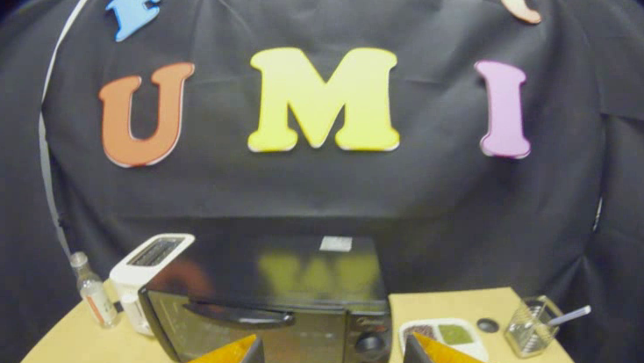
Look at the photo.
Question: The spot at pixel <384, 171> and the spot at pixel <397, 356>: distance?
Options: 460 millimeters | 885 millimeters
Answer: 460 millimeters

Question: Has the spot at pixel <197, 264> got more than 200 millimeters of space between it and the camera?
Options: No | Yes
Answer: Yes

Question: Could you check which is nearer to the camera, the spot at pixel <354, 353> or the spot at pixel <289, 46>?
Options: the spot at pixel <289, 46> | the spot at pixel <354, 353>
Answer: the spot at pixel <354, 353>

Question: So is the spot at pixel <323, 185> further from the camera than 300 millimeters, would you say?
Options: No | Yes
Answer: Yes

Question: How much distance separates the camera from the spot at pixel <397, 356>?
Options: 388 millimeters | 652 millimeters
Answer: 388 millimeters

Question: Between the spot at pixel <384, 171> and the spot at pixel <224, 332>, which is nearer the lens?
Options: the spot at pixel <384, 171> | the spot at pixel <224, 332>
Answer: the spot at pixel <224, 332>

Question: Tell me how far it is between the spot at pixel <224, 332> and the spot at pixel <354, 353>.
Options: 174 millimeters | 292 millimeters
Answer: 174 millimeters

